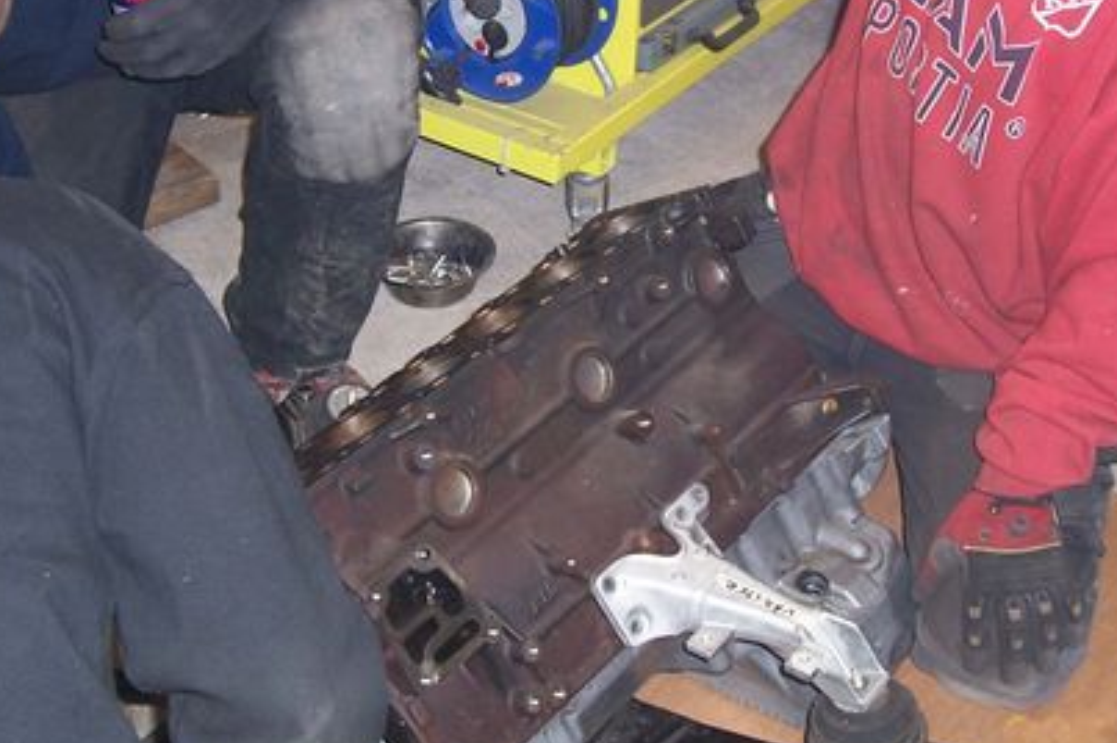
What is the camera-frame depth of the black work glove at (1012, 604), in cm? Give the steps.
Opposite edges: (1010, 497), (1010, 708)
True span across the view ≈ 18.7 cm
Apparent span = 708 - 497 = 211 px
Focal length ≈ 1740 px
Depth = focal length · true span / apparent span = 1740 · 18.7 / 211 = 154.2 cm
